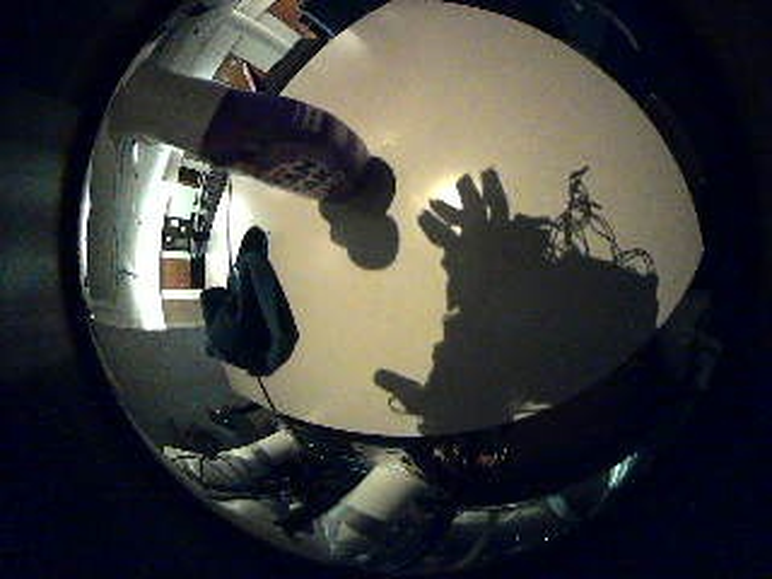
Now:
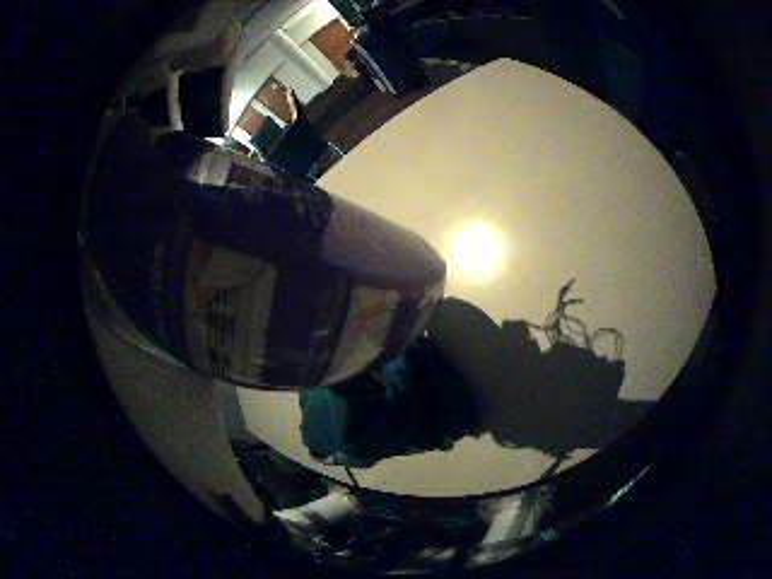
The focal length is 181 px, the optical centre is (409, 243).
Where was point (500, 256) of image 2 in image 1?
hidden
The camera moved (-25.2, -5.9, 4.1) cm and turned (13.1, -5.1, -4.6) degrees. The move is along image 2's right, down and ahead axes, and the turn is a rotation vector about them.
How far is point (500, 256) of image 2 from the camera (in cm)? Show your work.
Match in image 1: hidden, so can't triangulate
Estimated depth ≈ 22.5 cm
